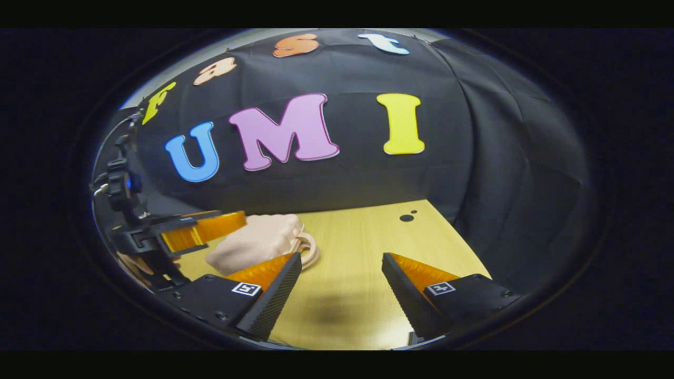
Estimate depth: the point at (464, 210). Use a full sentence.
Answer: The camera's distance to the point at (464, 210) comes out to 63.7 cm.
Estimate depth: the point at (342, 298). Use a full sentence.
Answer: The camera's distance to the point at (342, 298) comes out to 30.7 cm.
Estimate depth: the point at (251, 125). Use a full sentence.
Answer: The camera's distance to the point at (251, 125) comes out to 42.2 cm.
Estimate depth: the point at (305, 291). Use a full sentence.
Answer: The camera's distance to the point at (305, 291) comes out to 33.5 cm.
Estimate depth: the point at (336, 206). Use a full sentence.
Answer: The camera's distance to the point at (336, 206) comes out to 67.8 cm.
